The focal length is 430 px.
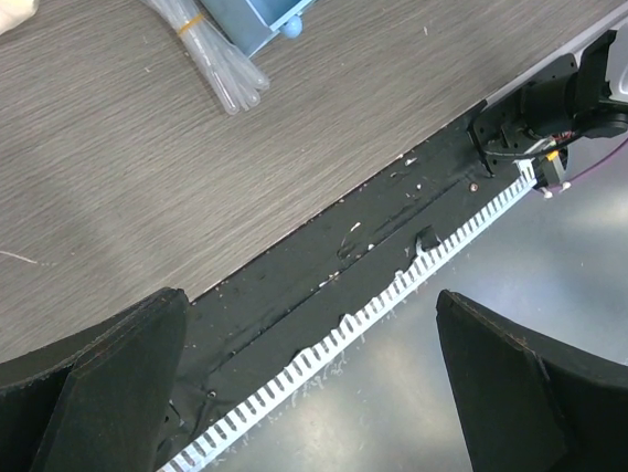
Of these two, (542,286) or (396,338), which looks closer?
(396,338)

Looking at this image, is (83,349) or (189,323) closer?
(83,349)

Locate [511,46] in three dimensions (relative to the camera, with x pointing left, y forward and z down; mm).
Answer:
(-233, 509, -223)

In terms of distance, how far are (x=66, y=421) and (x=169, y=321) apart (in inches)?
2.19

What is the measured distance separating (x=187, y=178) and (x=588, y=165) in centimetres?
53.2

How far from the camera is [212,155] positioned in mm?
366

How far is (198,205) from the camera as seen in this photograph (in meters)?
0.363

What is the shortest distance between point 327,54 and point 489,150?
0.708 ft

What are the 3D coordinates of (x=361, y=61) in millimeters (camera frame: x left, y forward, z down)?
(-46, 423, -169)

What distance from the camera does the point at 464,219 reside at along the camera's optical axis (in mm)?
488

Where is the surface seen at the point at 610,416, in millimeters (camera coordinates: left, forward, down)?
(-44, 63, 27)

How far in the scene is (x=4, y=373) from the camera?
0.077 metres

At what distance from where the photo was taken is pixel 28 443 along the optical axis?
6.7 centimetres

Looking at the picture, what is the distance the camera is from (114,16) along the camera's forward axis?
330 mm

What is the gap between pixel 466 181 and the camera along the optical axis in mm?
486

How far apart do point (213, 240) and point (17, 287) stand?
0.145 m

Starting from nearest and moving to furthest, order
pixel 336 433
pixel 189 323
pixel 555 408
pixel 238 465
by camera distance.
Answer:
pixel 555 408 < pixel 189 323 < pixel 238 465 < pixel 336 433

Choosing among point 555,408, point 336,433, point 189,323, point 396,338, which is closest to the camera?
point 555,408

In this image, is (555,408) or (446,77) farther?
(446,77)

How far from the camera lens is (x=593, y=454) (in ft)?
0.218

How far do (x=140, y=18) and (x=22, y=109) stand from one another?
111 millimetres

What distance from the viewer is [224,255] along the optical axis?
0.375 meters
